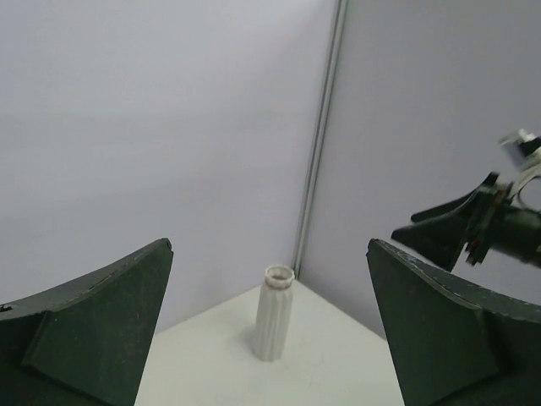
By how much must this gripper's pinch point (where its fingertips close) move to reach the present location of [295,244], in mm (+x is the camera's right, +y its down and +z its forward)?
(83, 109, 1025)

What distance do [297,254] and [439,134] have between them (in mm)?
604

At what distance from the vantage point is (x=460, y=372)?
0.254 ft

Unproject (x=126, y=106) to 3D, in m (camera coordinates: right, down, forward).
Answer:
(-0.273, -0.189, 0.615)

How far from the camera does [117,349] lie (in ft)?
0.32

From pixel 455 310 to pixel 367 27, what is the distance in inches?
38.28

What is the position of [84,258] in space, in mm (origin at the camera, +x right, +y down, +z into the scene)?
(-374, 100, 657)

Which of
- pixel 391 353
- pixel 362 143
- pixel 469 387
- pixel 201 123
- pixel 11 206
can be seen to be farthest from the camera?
pixel 362 143

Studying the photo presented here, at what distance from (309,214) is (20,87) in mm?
833

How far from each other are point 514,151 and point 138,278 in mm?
391

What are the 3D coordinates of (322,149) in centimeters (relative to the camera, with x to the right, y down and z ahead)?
(15.8, -18.6, 105.0)

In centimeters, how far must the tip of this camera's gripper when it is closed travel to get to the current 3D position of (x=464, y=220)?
29.4

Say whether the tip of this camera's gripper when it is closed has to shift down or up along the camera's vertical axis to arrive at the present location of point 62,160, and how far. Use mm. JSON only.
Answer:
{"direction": "up", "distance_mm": 100}

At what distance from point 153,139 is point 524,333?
0.70 m

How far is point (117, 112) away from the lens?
606mm

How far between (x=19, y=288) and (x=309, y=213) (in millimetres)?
800

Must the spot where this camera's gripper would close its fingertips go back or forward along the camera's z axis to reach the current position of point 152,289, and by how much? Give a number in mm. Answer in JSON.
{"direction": "back", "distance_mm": 23}

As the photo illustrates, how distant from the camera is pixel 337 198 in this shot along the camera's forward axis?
103.7 cm

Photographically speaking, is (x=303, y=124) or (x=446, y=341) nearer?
(x=446, y=341)

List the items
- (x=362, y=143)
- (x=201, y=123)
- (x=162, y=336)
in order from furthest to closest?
1. (x=362, y=143)
2. (x=162, y=336)
3. (x=201, y=123)

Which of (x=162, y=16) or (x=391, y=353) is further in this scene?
(x=162, y=16)

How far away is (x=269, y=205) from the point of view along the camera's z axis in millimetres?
998

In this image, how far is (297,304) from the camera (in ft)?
3.40

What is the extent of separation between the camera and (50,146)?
551 mm

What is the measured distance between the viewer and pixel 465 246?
39.1cm

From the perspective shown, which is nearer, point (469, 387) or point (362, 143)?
point (469, 387)

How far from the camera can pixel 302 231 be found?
114.9 centimetres
